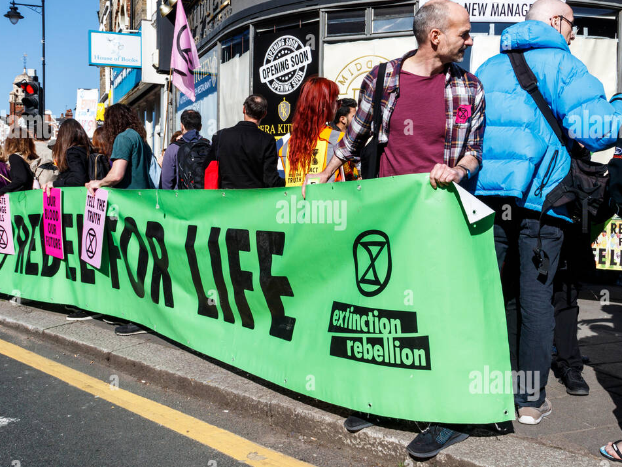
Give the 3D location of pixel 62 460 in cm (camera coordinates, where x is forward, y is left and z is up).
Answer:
(318, 118, -108)

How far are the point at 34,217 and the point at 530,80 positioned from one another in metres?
5.06

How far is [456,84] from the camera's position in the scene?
319 cm

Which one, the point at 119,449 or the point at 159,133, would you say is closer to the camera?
the point at 119,449

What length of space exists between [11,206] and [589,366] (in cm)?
568

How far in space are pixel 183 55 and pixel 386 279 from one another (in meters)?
8.77

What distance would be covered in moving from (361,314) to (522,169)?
1.05 meters

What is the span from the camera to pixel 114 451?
3287 millimetres

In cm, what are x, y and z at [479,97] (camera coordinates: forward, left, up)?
(321, -80, 65)

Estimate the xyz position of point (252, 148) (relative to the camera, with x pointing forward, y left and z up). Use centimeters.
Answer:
(539, 47, 68)

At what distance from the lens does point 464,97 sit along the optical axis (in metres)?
3.17

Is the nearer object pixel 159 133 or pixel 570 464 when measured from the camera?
pixel 570 464

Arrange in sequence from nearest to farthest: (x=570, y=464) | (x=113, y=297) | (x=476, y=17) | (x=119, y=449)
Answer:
(x=570, y=464)
(x=119, y=449)
(x=113, y=297)
(x=476, y=17)

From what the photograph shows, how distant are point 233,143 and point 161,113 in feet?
46.3

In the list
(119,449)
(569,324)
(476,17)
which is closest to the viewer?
(119,449)

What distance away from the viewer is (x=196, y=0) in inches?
537

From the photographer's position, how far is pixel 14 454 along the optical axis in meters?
3.25

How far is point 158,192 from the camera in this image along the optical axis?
506 cm

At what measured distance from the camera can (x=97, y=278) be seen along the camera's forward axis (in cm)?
579

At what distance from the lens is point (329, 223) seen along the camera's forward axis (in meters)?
3.53

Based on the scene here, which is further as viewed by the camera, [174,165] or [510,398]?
[174,165]

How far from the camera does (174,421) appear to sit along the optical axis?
3.72 metres

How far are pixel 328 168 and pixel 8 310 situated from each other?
449 cm
